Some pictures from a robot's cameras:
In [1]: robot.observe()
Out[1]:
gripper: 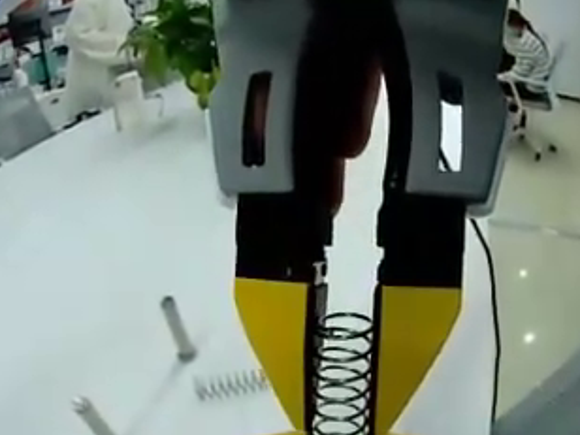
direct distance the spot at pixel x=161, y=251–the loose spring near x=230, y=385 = 21.6 cm
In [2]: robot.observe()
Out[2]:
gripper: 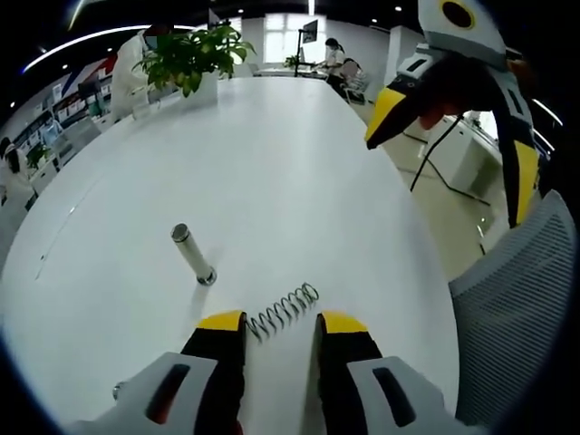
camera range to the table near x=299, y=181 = 22.9 cm
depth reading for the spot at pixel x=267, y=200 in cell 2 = 20.3 cm
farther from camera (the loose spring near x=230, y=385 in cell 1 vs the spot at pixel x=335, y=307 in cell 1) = the spot at pixel x=335, y=307 in cell 1
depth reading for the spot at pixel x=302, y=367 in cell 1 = 10.1 cm
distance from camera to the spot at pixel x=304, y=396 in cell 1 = 10.2 cm
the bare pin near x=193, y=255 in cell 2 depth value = 11.3 cm
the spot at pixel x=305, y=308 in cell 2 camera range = 12.9 cm
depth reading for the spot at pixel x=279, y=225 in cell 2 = 18.0 cm
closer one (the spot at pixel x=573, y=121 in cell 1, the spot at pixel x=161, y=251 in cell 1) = the spot at pixel x=161, y=251 in cell 1
